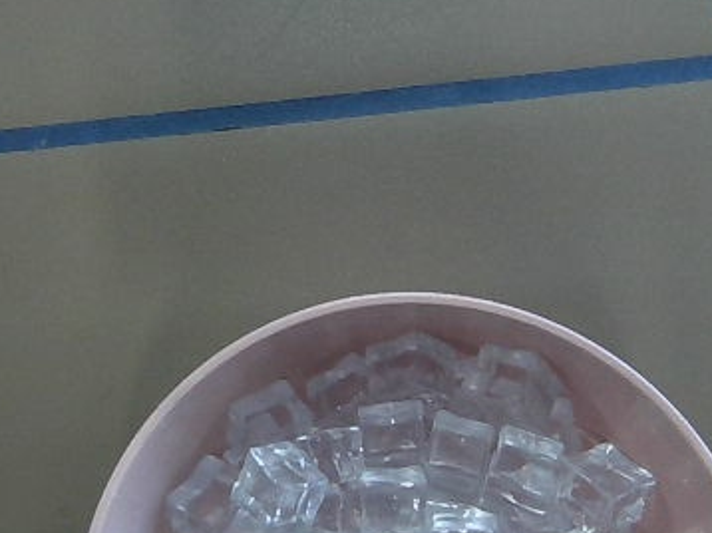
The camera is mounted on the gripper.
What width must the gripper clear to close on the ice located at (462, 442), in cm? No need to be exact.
That'd be about 2 cm.
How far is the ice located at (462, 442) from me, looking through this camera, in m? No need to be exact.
It's 0.31 m away.
